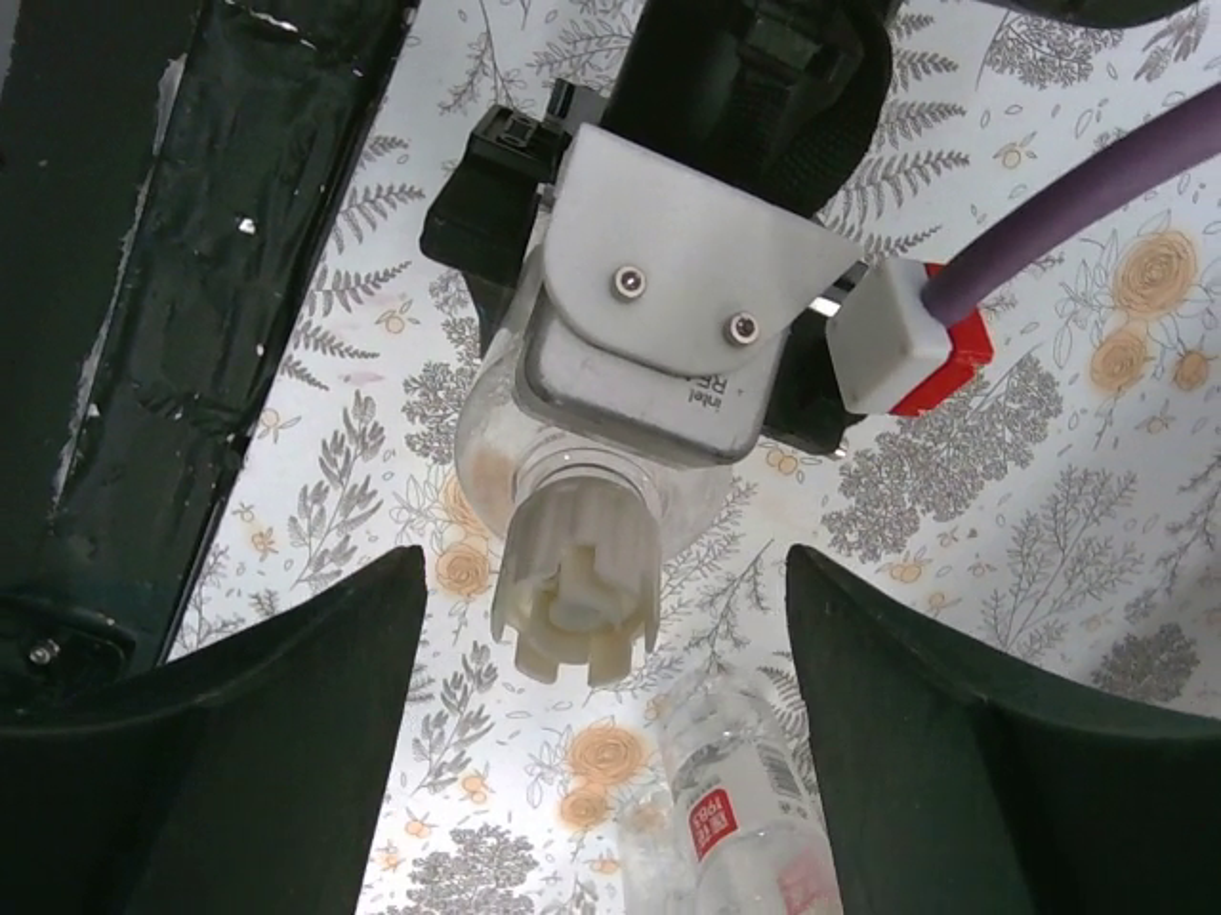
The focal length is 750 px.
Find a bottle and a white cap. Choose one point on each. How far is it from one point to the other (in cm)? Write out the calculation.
Bottle: at (748, 828), depth: about 30.9 cm
White cap: at (579, 586), depth: about 13.3 cm
Difference across the image: about 14.4 cm
Depth difference = 30.9 - 13.3 = 17.6 cm
Straight-line distance = sqrt(difference across the image^2 + depth difference^2) = sqrt(14.4^2 + 17.6^2) = 22.7 cm
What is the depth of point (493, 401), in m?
0.159
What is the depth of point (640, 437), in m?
0.124
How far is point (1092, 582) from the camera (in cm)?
40.3
